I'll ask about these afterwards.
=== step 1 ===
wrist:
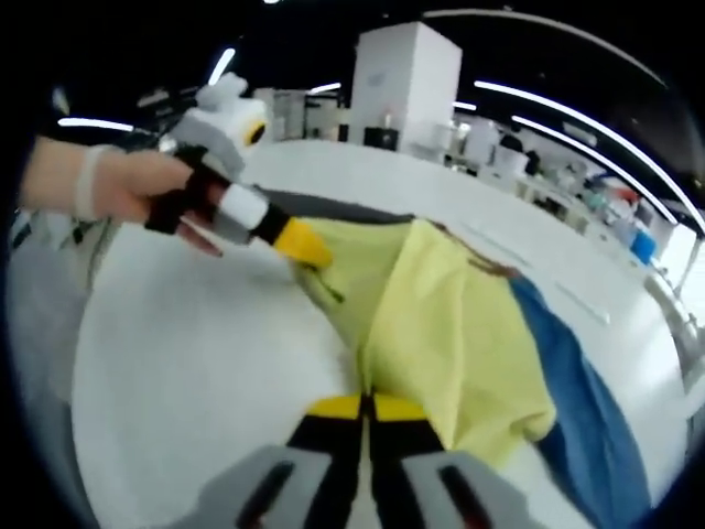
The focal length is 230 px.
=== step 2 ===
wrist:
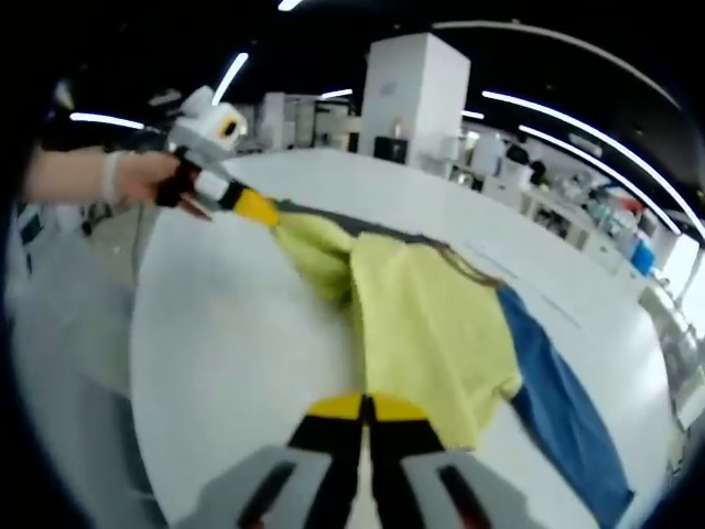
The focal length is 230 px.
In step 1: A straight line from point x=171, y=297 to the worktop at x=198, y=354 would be 85 millimeters long.
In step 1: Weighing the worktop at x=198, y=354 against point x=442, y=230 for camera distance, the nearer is the worktop at x=198, y=354.
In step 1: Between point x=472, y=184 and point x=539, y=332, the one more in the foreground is point x=539, y=332.
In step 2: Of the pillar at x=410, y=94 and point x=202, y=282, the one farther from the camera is the pillar at x=410, y=94.
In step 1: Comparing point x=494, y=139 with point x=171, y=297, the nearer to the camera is point x=171, y=297.
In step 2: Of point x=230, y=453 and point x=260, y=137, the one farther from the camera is point x=260, y=137.
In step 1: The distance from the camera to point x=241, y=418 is 104 millimeters.
